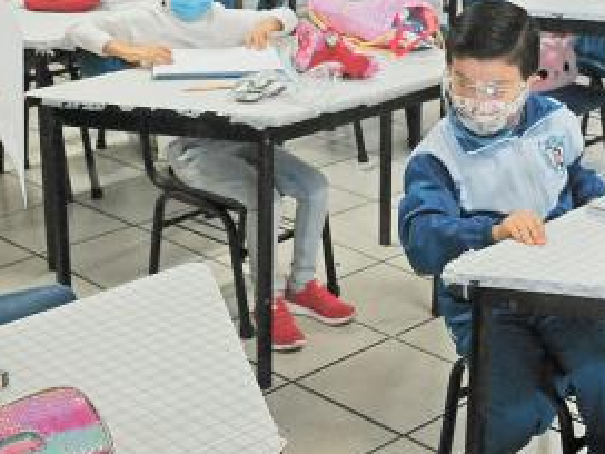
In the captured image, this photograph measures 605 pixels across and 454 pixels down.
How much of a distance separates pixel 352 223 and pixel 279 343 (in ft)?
3.54

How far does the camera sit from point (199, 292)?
2.48m

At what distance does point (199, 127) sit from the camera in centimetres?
360

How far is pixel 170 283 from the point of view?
8.26 ft

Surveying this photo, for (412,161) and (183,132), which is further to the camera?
(183,132)

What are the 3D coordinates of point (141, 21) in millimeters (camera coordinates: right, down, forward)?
(-511, -653, 4220)

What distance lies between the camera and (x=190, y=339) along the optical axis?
2.31m

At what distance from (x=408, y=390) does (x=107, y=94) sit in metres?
1.17

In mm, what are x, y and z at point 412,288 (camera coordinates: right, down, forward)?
(358, 197, 4376)

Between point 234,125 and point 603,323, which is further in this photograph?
point 234,125

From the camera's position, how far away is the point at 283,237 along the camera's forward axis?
430 centimetres

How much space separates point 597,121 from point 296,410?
3.12 meters

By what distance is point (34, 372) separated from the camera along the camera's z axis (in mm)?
2201

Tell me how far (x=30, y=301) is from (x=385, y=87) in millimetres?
1567

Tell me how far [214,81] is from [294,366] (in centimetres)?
85

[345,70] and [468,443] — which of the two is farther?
[345,70]

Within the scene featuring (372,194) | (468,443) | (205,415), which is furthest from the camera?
(372,194)

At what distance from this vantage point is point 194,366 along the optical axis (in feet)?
7.25

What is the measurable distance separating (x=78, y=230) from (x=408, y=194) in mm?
2225

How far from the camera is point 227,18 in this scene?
4.29 metres

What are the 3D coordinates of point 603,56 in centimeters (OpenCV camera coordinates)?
(119, -67, 523)

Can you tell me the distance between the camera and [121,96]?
3.69 meters

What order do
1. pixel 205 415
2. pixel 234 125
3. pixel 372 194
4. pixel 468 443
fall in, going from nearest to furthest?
pixel 205 415 → pixel 468 443 → pixel 234 125 → pixel 372 194
